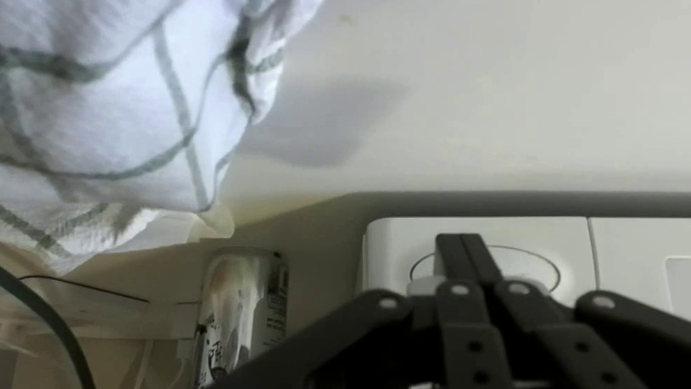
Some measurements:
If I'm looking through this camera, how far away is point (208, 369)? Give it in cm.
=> 28.5 cm
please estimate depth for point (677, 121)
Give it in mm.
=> 185 mm
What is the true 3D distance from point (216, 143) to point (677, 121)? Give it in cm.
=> 16.3 cm
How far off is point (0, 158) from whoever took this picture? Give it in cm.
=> 11.6 cm
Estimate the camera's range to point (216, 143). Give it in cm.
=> 15.2 cm
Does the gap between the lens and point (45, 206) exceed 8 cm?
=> Yes
